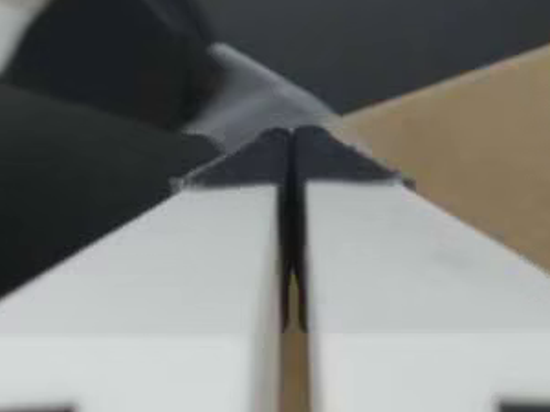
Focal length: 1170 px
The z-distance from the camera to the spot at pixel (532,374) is 0.064 m.
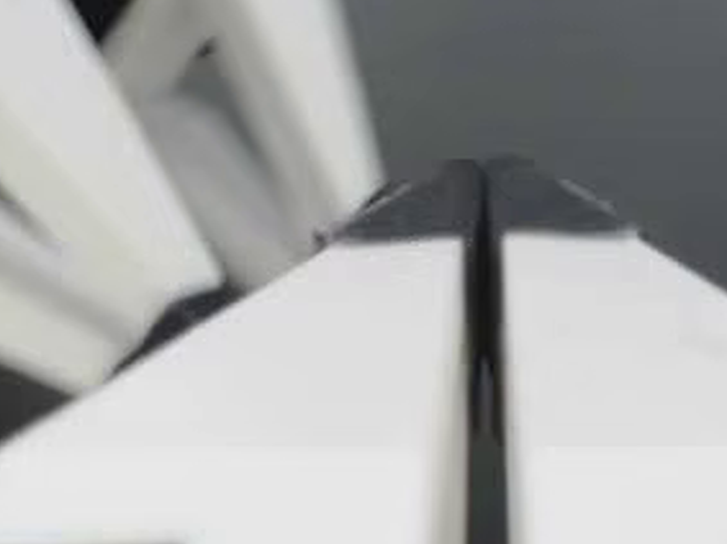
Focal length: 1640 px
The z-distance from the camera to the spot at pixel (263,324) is 0.086 m.
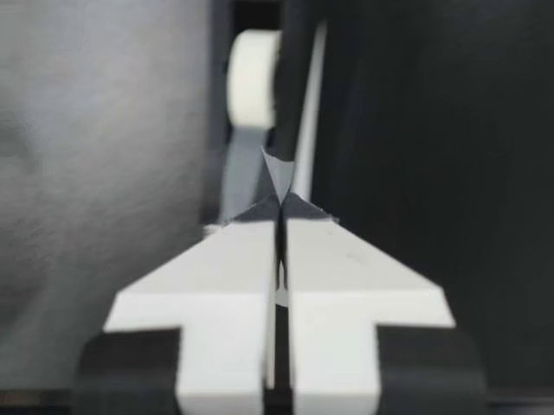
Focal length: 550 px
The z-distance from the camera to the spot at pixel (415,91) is 0.323 m.
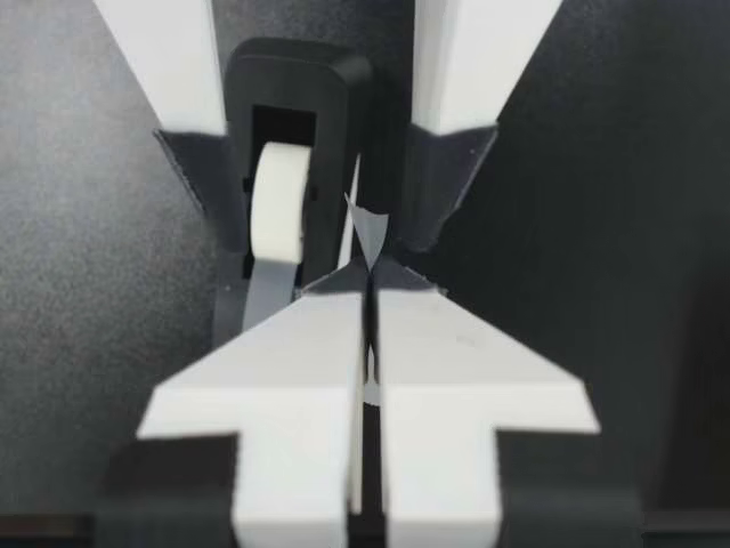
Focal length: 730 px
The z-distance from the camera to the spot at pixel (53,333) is 0.372 m.
